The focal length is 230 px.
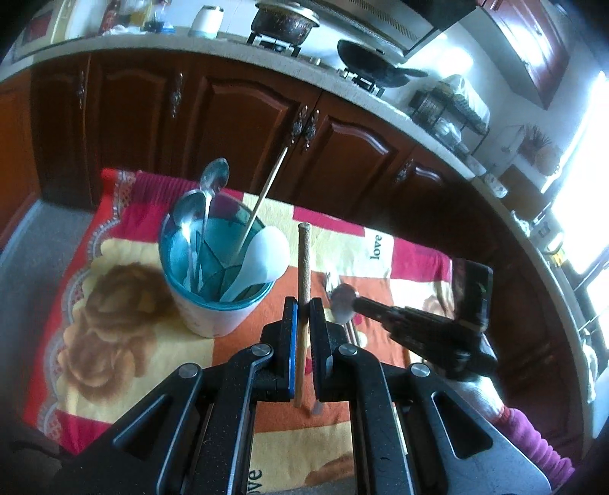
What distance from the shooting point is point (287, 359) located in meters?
0.076

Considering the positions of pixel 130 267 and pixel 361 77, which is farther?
pixel 361 77

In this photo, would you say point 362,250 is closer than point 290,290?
No

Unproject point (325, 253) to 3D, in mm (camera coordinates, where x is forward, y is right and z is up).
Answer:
(437, 46, -6)

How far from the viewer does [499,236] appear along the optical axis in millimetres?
685

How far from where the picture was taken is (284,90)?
1.857 ft

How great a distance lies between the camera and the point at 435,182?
2.838ft

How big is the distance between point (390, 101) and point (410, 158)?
59.1 centimetres

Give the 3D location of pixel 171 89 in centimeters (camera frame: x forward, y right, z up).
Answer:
(49.3, -38.1, 47.2)

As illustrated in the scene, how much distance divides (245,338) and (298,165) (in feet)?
2.067

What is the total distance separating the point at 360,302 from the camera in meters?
0.267

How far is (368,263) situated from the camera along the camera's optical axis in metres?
0.469

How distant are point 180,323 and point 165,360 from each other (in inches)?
2.17

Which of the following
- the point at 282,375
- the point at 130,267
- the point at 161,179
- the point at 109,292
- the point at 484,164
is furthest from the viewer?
the point at 484,164

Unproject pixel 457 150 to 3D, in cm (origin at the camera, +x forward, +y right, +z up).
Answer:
(108.2, 93.3, 59.3)

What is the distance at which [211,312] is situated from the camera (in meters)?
0.187

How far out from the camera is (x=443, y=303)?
51.8cm

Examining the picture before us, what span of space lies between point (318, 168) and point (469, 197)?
27.67 inches

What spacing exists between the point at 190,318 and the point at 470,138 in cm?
161.9

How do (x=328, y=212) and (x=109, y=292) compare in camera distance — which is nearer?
(x=109, y=292)

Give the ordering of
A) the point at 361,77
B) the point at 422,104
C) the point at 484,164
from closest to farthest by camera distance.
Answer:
the point at 361,77 < the point at 422,104 < the point at 484,164

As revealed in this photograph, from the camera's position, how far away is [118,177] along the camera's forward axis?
0.302 metres

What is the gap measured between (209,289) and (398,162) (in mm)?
806
